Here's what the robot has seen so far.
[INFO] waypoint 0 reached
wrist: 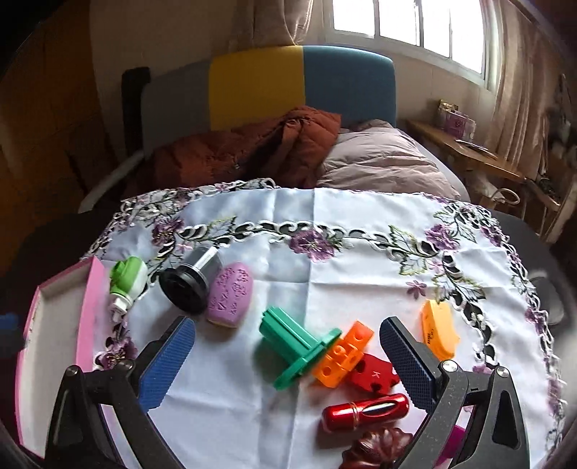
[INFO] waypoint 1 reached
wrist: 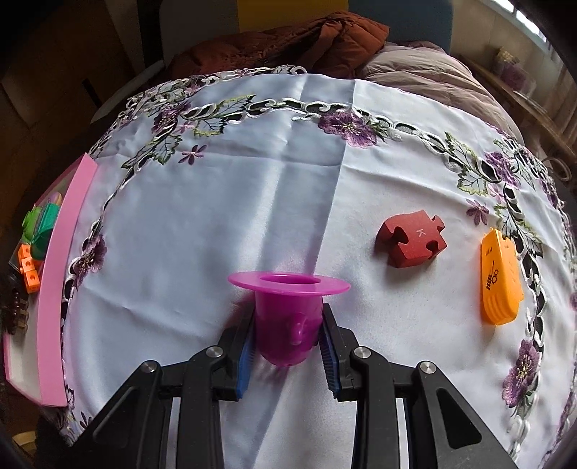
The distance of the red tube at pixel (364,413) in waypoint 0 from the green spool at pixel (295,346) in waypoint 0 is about 7.9 cm.
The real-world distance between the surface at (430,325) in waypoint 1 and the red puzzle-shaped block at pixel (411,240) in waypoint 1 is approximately 5.6 cm.
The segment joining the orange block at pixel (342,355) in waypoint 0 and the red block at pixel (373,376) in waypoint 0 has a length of 3.7 cm.
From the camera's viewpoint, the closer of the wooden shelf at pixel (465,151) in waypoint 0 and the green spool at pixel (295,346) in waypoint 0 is the green spool.
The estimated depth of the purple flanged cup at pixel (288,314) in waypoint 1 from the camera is 9.2 cm.
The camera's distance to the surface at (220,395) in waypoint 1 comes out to 6.5 cm.
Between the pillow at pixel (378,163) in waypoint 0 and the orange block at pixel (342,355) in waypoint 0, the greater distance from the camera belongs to the pillow.
